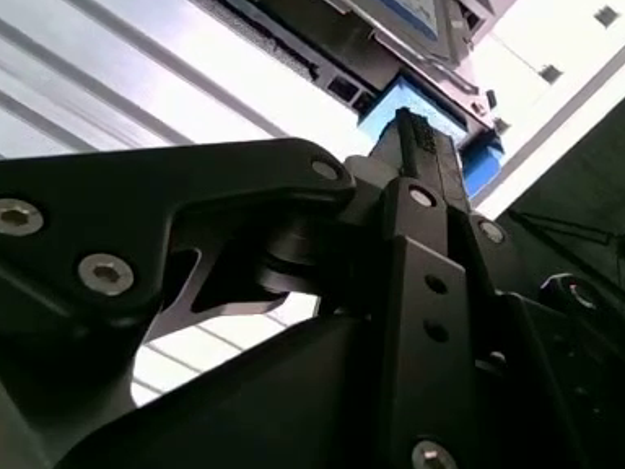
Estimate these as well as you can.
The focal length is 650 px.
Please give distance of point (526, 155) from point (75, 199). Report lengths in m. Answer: 0.316 meters
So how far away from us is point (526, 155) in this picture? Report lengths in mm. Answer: 358 millimeters
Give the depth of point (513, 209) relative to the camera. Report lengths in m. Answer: 1.280 meters
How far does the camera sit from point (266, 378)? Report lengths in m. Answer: 0.075 meters
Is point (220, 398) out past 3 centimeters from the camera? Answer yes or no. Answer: yes
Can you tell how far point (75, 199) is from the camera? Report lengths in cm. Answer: 8.4 centimeters
